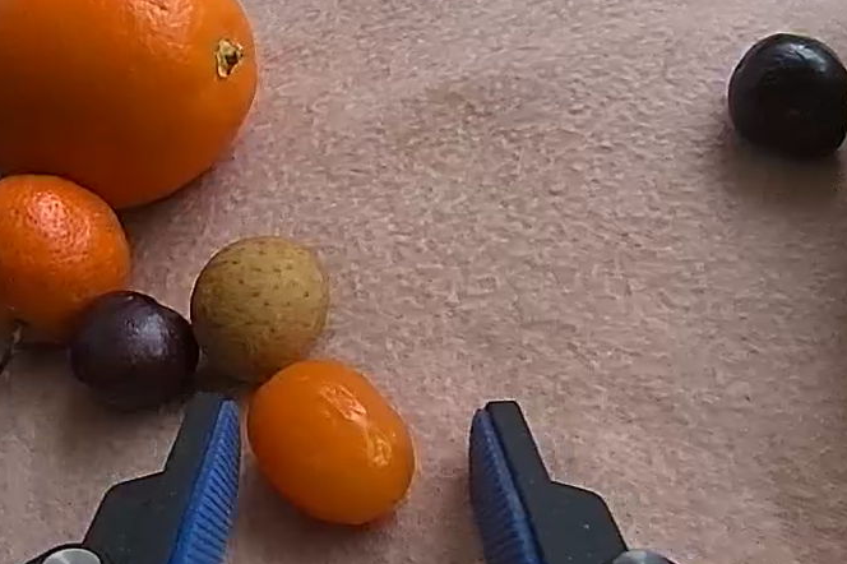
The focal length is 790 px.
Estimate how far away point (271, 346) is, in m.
0.133
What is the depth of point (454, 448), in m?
0.129
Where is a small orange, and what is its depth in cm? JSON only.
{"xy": [329, 443], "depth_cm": 11.5}
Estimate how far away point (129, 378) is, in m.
0.135
